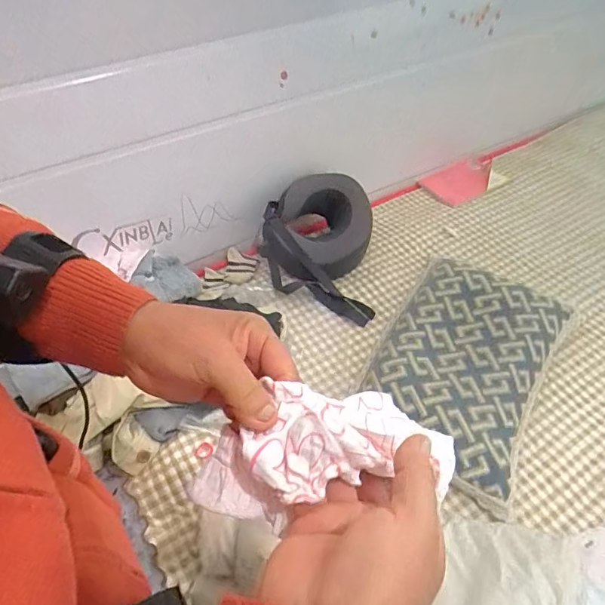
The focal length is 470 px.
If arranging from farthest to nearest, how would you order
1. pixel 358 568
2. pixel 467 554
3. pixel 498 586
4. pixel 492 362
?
pixel 492 362 → pixel 467 554 → pixel 498 586 → pixel 358 568

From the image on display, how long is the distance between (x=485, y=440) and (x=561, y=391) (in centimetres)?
23.5

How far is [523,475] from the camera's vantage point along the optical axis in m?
0.749

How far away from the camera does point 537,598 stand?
50.8cm

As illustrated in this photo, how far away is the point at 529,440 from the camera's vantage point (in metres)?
0.791

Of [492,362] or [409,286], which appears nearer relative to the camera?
[492,362]

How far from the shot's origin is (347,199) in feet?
3.405

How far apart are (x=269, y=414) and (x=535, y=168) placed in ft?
4.392

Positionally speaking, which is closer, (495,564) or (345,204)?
(495,564)

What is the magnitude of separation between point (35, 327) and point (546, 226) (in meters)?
1.194

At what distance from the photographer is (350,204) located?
1.039 metres

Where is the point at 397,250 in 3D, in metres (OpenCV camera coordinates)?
(0.227, -0.123, 1.113)

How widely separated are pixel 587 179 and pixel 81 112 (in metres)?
1.366

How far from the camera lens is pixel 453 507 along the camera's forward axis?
71.0 cm

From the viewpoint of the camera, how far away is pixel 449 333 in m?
0.873

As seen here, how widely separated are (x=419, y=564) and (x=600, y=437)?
0.759 m

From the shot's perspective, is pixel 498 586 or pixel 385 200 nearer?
pixel 498 586

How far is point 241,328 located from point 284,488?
0.100m

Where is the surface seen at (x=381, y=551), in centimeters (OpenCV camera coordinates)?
(3.3, 10.5, 19.8)

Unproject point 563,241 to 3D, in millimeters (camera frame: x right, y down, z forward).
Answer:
(634, -150, 1135)

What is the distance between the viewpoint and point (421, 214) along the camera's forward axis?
3.896 feet

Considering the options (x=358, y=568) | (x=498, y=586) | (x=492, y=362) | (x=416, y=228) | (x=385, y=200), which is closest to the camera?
(x=358, y=568)

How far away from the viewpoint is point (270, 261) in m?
1.022
